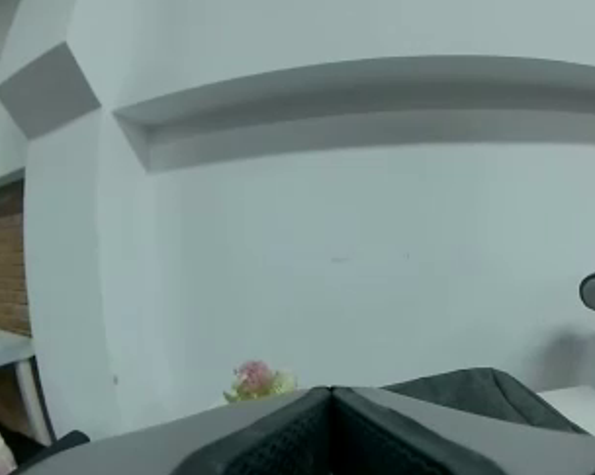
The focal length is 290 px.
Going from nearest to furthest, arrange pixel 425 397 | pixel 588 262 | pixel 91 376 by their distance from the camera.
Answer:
1. pixel 425 397
2. pixel 588 262
3. pixel 91 376

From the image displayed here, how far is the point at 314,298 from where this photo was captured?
2.441ft

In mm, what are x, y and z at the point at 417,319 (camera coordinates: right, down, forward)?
(299, 207, 684)

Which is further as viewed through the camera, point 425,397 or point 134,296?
point 134,296

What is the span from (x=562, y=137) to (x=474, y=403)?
28.79 inches

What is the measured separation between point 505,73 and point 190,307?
3.380 ft

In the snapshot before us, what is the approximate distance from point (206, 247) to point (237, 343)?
0.919 ft

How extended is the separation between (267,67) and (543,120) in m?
0.723

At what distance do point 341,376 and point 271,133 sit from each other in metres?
0.674

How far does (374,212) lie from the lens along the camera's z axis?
71.2 cm

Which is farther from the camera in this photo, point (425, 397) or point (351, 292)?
point (351, 292)

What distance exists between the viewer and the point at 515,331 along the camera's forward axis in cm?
62.4

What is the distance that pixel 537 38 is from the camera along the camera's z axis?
0.467 m

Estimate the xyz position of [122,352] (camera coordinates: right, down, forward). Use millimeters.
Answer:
(-472, 304, 708)

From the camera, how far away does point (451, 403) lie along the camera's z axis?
361mm

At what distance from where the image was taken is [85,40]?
602 mm

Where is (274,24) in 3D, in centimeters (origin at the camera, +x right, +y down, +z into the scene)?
(-6.1, -49.9, 60.9)

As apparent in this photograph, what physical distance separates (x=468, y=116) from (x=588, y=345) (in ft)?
2.369

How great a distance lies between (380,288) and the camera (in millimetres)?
707

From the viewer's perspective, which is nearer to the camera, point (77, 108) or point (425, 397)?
point (425, 397)

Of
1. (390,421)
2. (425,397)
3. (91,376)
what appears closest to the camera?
(390,421)

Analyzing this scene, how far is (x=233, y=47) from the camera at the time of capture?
0.632 metres

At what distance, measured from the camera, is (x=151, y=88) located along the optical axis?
0.684 metres
